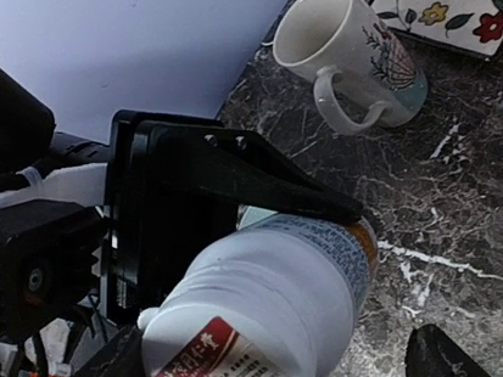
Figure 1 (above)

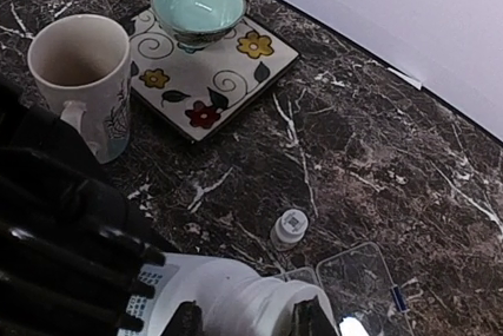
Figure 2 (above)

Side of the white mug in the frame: left.
